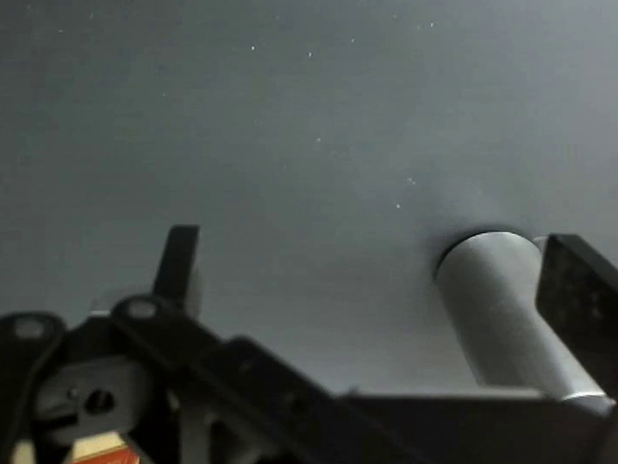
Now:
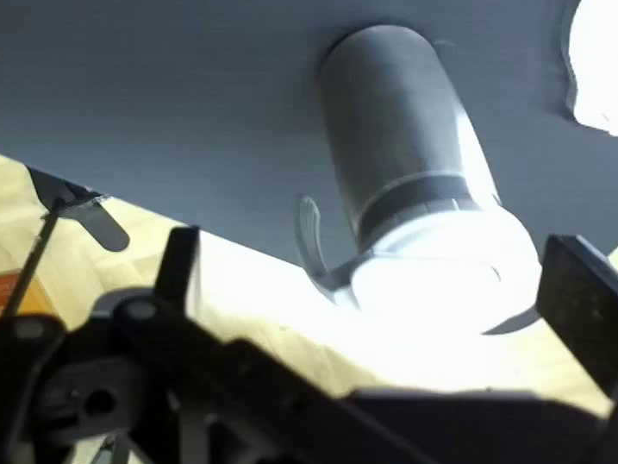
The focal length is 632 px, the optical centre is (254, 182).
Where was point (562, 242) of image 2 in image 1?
on the gripper
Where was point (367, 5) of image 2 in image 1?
[470, 217]
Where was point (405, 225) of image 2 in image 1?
hidden
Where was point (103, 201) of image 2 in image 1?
hidden
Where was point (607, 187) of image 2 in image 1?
out of view
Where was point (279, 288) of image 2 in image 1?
hidden
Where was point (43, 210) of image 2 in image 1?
hidden
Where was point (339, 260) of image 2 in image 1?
hidden
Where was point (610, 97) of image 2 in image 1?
out of view
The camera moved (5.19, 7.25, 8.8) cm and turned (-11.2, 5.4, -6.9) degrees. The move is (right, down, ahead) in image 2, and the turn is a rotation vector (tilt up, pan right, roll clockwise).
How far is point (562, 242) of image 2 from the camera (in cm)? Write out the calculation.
Match in image 1: it moves with the camera, so can't triangulate
Estimated depth: about 15.1 cm
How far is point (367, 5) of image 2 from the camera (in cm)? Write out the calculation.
Match in image 1: (470, 217)
Lens distortion: small
Without the rotation = (470, 217) rotated by (11.2, -5.4, 6.9) degrees = (408, 116)
Parallax in y = 116 - 5 = 111 px
Pixels from centre = 116 - 182 = -66 px
Depth = (focal length * move down - pixels from centre * move ahead) / parallax = (632 * 7.25 - (-66) * 8.8) / 111 = (4582 - (-580.8)) / 111 = 5162.8 / 111 = 46.5 cm
